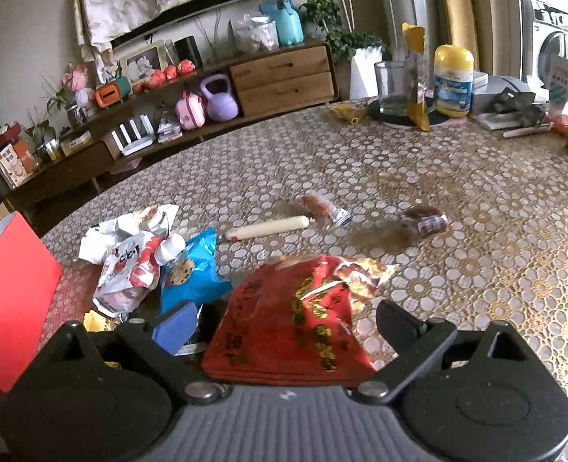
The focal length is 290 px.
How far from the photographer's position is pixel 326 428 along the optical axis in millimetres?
46

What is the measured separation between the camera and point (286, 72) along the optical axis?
4.468ft

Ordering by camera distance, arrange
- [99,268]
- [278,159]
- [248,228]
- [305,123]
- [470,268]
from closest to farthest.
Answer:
[470,268] < [248,228] < [99,268] < [278,159] < [305,123]

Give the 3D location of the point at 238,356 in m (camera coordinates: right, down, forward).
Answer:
(-0.026, 0.071, 0.156)

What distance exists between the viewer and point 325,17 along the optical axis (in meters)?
1.279

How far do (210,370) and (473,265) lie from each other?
21.1 centimetres

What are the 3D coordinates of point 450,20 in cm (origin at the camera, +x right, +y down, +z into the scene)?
(81.7, -104.1, 100.1)

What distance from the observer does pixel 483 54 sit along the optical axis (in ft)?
3.471

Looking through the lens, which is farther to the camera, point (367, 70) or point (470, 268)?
point (367, 70)

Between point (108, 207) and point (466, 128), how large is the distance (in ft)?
1.868

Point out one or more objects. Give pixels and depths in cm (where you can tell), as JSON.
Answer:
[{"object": "cream stick snack", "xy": [269, 228], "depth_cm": 27.8}, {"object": "white-and-red pouch", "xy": [128, 272], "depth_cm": 23.4}, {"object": "lace-patterned desk", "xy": [447, 190]}, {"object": "yellow-lidded jar", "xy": [453, 81], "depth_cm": 33.6}]

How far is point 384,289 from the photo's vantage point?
20.9cm

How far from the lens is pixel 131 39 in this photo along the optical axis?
1353mm

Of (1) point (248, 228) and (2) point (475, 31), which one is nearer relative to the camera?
(1) point (248, 228)

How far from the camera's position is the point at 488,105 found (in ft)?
1.188

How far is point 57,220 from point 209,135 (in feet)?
4.030

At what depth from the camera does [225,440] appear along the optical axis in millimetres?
43

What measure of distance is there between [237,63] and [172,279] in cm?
142.2
